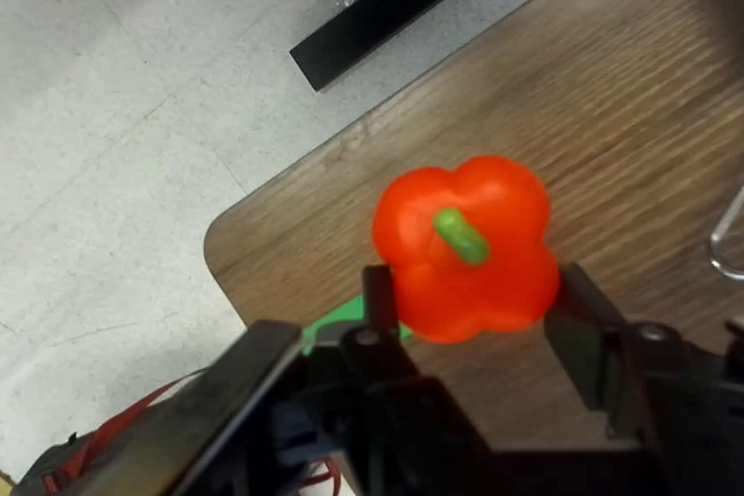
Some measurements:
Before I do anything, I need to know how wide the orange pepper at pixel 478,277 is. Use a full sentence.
The orange pepper at pixel 478,277 is approximately 4.0 centimeters in width.
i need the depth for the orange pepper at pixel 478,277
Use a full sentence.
Looking through the camera, the orange pepper at pixel 478,277 is about 15.0 centimeters away.
